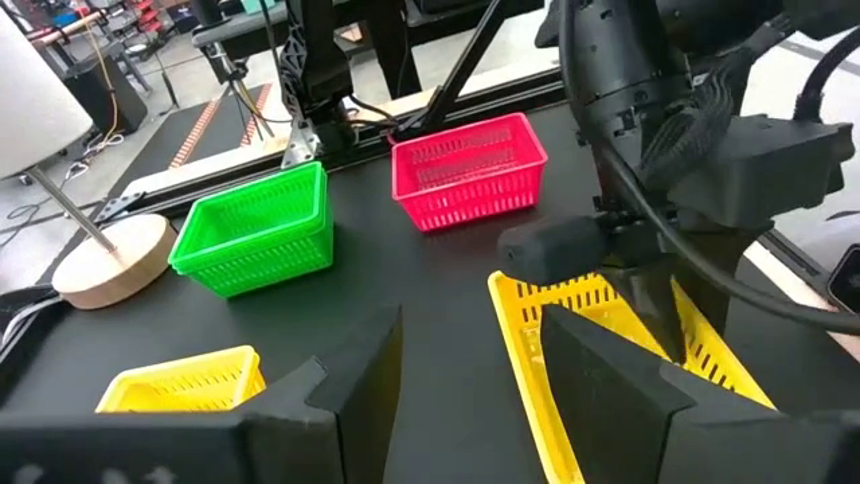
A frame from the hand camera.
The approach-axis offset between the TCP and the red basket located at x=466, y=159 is 42 cm.
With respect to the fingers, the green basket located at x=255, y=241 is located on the left.
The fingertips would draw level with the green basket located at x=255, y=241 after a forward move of 29 cm.
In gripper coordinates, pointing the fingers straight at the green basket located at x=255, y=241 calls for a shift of 18 cm left and 8 cm down.
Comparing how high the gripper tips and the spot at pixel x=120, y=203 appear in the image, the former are lower.
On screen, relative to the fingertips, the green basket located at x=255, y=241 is higher.
